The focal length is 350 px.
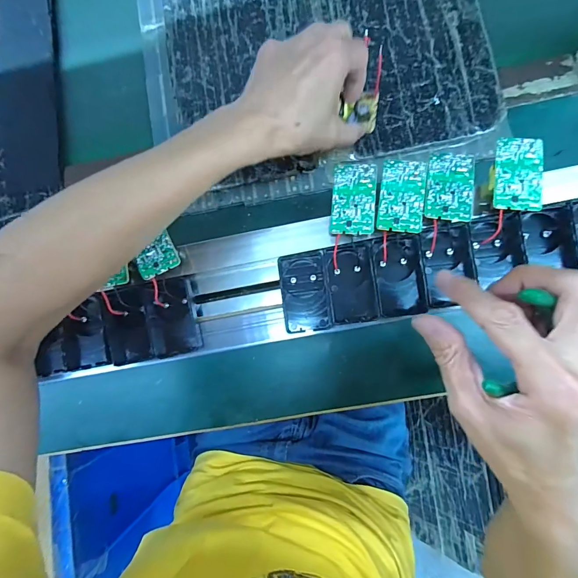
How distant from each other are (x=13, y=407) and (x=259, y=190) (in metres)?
0.293

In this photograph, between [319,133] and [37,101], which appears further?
[37,101]

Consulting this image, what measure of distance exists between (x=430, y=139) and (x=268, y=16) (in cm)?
24.4

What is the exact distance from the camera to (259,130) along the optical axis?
0.263m

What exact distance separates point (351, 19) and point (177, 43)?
0.208 m

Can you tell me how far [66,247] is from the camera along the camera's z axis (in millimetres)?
222

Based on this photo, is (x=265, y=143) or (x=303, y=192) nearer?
(x=265, y=143)

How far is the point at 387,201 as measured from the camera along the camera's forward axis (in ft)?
0.981

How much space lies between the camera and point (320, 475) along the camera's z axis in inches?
17.88

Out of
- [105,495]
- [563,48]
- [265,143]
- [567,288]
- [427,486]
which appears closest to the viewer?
[567,288]

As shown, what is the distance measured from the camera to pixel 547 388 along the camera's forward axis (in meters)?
0.177

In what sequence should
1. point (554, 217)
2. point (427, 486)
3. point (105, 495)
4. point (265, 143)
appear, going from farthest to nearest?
1. point (427, 486)
2. point (105, 495)
3. point (554, 217)
4. point (265, 143)

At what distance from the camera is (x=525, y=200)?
11.23 inches

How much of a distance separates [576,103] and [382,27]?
0.229 metres

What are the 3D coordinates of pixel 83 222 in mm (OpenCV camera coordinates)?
(-133, -43, 224)

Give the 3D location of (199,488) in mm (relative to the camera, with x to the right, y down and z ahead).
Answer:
(-120, 267, 462)

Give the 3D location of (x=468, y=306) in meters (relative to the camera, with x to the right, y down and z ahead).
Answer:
(0.107, 0.011, 0.206)

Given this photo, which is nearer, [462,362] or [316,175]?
[462,362]

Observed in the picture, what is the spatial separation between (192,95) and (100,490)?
0.557 m

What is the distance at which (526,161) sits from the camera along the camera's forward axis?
0.953ft

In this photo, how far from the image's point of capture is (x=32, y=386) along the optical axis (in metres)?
0.225

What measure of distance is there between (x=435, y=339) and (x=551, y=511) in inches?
4.59

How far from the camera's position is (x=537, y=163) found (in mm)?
288
